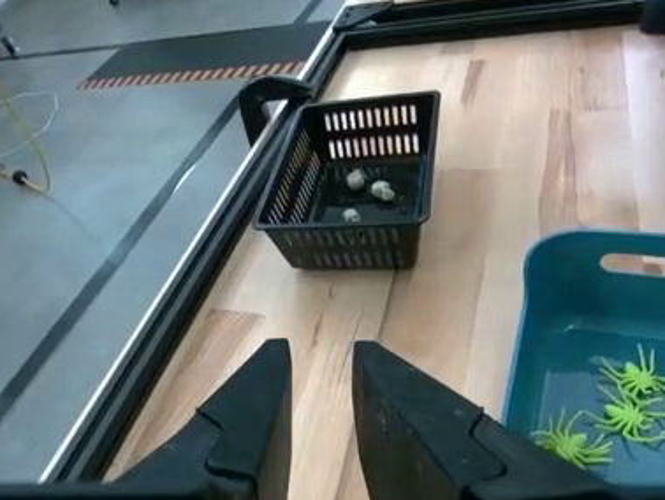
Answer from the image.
Splitting the photo down the middle, which half would be safe to throw away if the lime green spider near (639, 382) is needed, left or right?
=> left
Is less or more of the lime green spider found on the photo's left half than on its right half?
=> less
